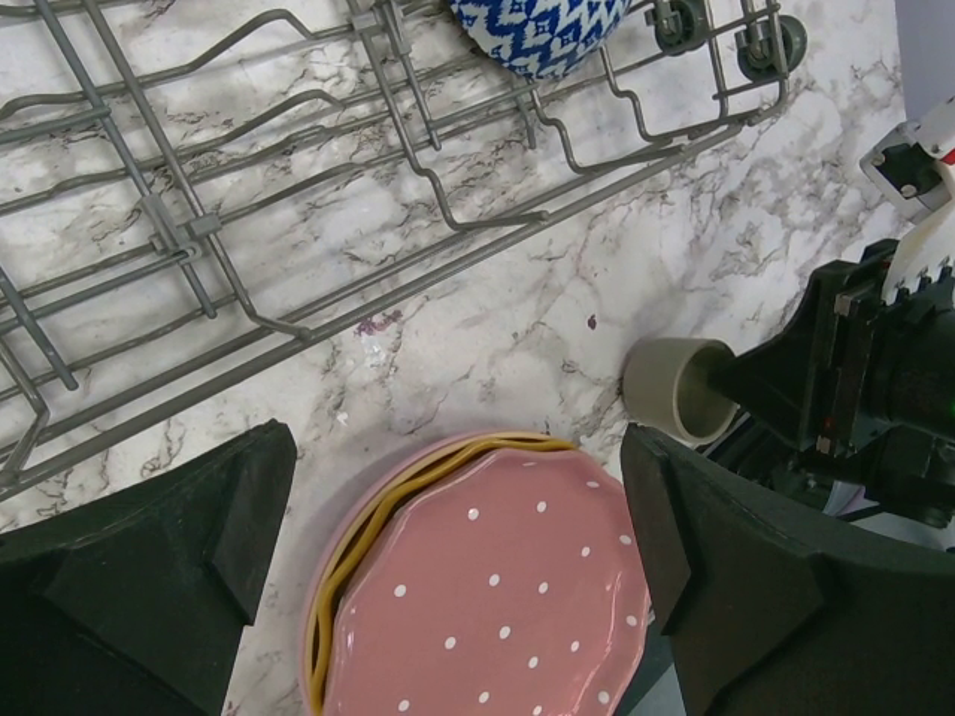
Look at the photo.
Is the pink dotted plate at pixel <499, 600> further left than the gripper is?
No.
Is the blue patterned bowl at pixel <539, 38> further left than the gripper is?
No.
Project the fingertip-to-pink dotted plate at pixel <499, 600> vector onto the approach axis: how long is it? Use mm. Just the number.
18
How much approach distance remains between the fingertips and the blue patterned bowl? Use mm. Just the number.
217
